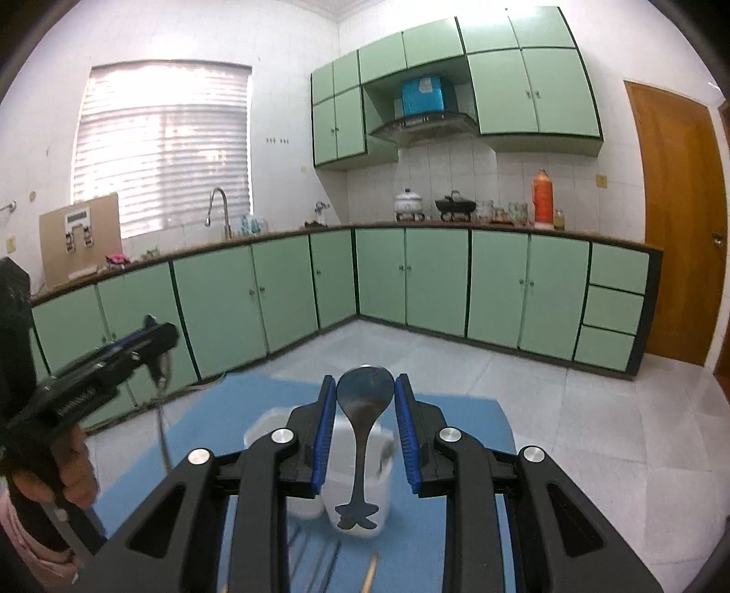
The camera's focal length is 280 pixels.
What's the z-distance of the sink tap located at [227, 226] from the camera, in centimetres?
roughly 174.1 centimeters

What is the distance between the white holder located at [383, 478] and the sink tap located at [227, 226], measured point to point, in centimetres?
roughly 196.5 centimeters

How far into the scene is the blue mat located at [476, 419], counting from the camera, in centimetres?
roughly 42.3 centimeters

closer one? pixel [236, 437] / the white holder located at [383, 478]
the white holder located at [383, 478]

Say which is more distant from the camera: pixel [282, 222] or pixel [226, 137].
pixel [282, 222]

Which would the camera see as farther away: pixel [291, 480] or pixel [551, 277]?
pixel [551, 277]

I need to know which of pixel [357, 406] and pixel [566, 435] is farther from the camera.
pixel [566, 435]

